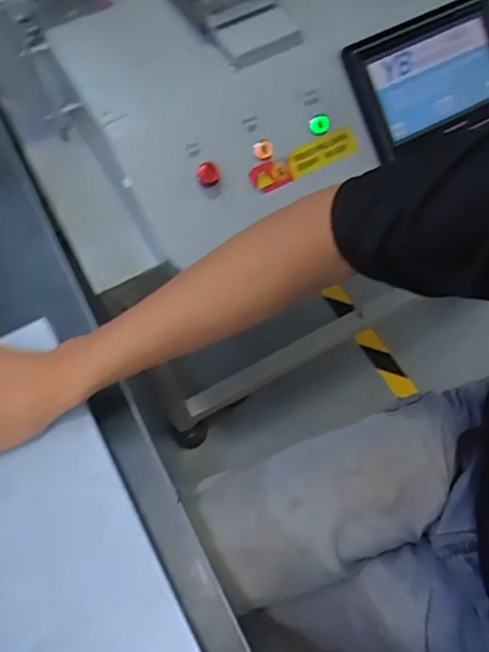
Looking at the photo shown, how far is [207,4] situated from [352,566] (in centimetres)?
59.3

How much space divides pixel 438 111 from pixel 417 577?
0.52 m

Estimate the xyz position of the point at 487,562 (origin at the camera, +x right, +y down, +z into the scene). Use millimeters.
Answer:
(245, 239, 533)

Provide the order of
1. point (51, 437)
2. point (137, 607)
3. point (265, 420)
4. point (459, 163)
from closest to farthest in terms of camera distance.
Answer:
point (459, 163)
point (137, 607)
point (51, 437)
point (265, 420)

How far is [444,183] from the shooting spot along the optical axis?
1.077 feet

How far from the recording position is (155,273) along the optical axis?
26.16 inches

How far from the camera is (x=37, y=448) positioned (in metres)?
0.42

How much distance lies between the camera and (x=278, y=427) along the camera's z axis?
1.24m

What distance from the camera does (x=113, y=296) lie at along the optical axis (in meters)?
0.66

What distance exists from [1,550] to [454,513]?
1.303 feet

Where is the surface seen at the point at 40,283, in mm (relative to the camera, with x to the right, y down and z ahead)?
(-197, -41, 535)

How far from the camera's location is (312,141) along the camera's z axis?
611 millimetres

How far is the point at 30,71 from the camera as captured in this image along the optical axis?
69.2cm

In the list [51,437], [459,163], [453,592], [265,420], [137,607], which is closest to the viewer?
[459,163]

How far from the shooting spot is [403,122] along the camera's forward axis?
0.64m

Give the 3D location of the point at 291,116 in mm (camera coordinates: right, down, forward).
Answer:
(52, -228, 605)

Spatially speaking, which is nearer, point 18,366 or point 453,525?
point 18,366

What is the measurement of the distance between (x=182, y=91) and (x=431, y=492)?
0.48 meters

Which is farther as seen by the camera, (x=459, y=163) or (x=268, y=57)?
(x=268, y=57)

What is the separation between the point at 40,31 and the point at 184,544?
1.951 ft

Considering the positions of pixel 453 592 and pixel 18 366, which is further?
pixel 453 592

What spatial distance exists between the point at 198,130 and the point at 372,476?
39.4 cm

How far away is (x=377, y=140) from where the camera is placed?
2.078ft
